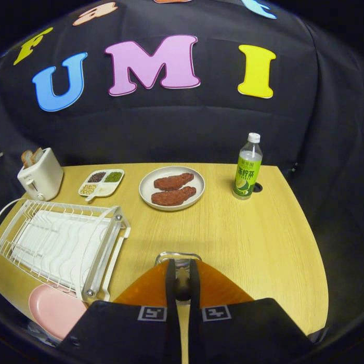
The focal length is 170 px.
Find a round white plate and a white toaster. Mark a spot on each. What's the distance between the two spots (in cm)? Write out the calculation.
Round white plate: at (172, 188), depth ≈ 50.3 cm
White toaster: at (40, 175), depth ≈ 43.5 cm
Gap across the image ≈ 46.7 cm
Depth gap = 50.3 - 43.5 = 6.8 cm
Distance = √(gap across the image² + depth gap²) = √(46.7² + 6.8²) = 47.2 cm
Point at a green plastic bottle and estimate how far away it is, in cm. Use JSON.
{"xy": [248, 168], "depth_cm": 39.8}
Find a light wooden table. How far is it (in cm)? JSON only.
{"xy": [252, 244], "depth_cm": 35.6}
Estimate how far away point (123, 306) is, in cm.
6.5
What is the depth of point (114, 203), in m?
0.481
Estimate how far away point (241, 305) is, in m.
0.066
